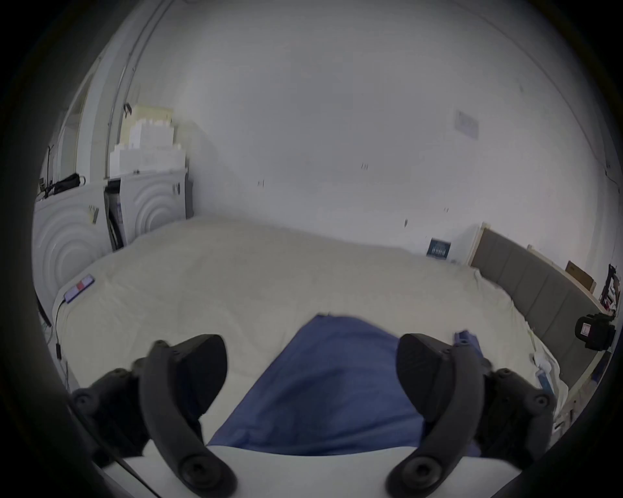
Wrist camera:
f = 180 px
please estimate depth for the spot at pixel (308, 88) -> The camera is 869mm from the spot at pixel (308, 88).
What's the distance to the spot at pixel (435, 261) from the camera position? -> Maybe 1000mm.
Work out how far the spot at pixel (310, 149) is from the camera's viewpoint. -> 1029mm from the camera.
